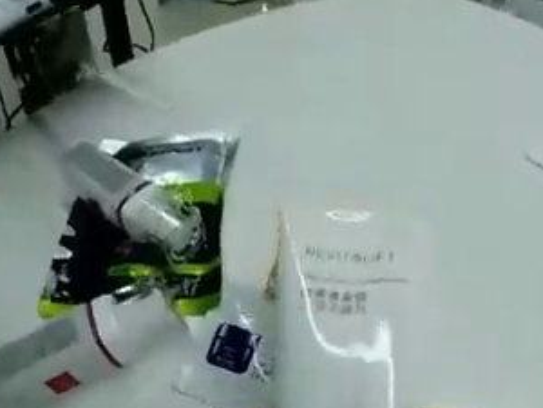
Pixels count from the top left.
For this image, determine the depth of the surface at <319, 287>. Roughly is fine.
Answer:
12 centimeters
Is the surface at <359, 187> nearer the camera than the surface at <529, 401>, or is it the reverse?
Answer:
the surface at <529, 401>
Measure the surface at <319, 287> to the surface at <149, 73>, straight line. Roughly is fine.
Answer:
38 centimeters
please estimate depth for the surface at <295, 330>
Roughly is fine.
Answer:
11 centimeters
